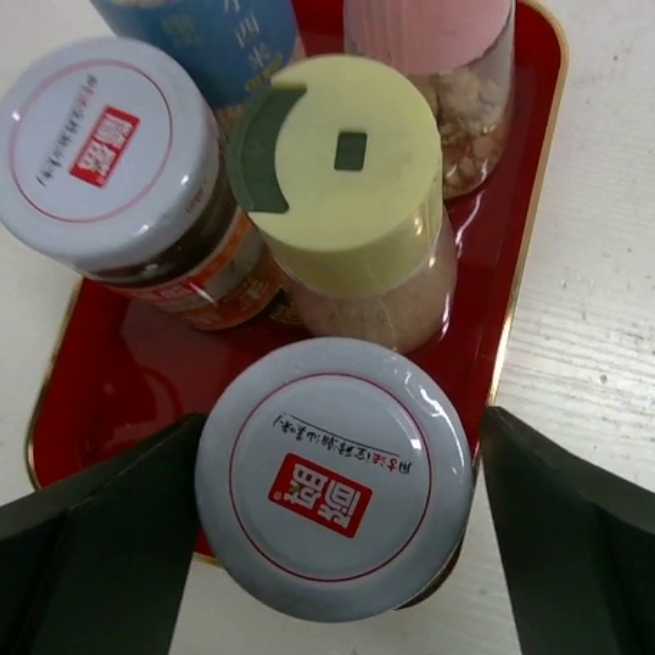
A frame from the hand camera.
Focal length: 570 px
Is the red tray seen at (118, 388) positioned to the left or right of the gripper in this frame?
left
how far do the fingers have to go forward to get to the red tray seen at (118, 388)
0.057 metres
